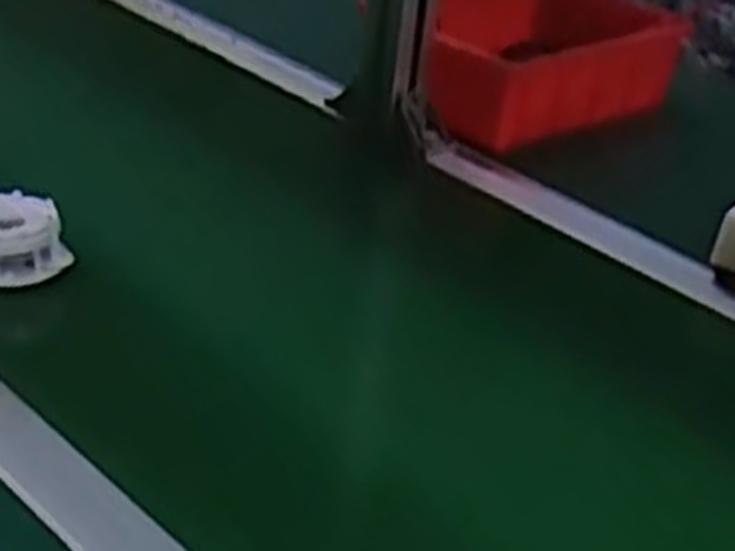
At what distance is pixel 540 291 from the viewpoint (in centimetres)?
97.0

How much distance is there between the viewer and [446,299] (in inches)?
41.61

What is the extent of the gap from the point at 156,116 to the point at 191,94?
1.51 inches

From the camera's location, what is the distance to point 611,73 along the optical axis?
3.270 ft

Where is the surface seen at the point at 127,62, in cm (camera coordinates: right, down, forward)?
(-22.0, -19.2, 113.3)

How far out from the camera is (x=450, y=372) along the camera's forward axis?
1.039 m

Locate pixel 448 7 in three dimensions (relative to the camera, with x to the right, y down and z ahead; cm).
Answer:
(7.3, -24.3, 115.8)

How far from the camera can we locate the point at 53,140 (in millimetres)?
1119

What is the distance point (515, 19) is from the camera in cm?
118.7

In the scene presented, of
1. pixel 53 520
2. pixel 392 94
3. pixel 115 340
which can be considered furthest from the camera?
pixel 392 94

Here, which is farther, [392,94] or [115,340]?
[392,94]

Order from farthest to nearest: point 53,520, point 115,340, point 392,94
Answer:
point 392,94, point 115,340, point 53,520

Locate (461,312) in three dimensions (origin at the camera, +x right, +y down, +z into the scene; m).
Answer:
(0.079, 0.032, 1.041)

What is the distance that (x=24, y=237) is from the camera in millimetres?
708

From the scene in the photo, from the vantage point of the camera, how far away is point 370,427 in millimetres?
1067

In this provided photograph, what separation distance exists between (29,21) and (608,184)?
0.578 meters

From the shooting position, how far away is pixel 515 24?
1187mm

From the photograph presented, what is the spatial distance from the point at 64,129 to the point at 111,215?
87 mm

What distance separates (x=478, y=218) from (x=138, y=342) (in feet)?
1.138

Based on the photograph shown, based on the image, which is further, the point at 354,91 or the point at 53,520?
the point at 354,91

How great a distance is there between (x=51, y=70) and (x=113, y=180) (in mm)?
119

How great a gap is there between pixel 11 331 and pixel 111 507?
0.218 metres
